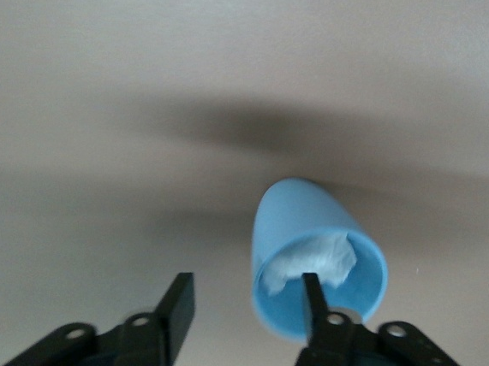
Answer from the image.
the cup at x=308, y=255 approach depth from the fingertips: 6.3 cm
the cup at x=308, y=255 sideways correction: right 3.8 cm
